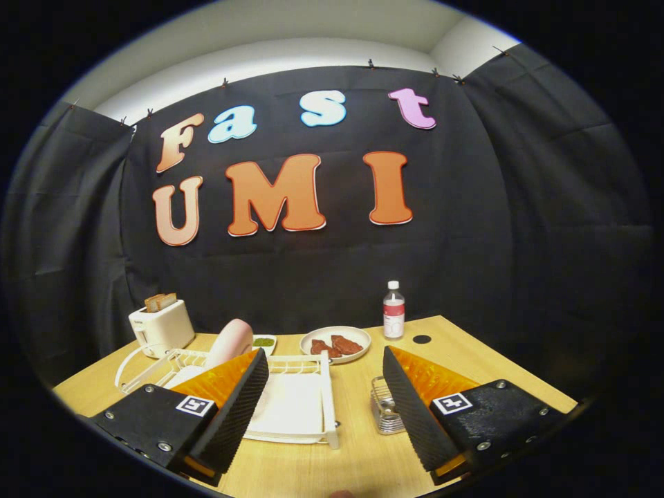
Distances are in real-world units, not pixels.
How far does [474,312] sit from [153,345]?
3.548ft

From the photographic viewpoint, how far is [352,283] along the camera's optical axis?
28.94 inches

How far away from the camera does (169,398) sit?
5.5cm

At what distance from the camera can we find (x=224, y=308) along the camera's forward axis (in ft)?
2.457

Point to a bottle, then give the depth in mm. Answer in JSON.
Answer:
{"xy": [393, 310], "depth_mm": 554}

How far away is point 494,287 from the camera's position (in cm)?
71.8

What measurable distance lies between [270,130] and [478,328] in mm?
1202

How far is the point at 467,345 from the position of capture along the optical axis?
458mm

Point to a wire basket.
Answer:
[386,407]

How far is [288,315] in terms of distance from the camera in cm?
74.2

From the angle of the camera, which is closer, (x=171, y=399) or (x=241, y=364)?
(x=171, y=399)

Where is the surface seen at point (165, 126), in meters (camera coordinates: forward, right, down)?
(0.727, -0.811, -0.715)

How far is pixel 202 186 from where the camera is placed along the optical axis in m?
0.735

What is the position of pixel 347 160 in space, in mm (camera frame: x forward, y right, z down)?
(724, 56, -348)

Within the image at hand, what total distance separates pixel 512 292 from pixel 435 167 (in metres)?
0.656

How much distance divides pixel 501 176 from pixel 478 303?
60.0 cm

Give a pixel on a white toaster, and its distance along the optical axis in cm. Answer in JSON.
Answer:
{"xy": [160, 328], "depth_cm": 44.1}

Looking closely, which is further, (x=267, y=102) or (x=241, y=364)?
(x=267, y=102)

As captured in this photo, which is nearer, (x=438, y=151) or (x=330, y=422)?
(x=330, y=422)

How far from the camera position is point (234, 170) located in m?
0.730
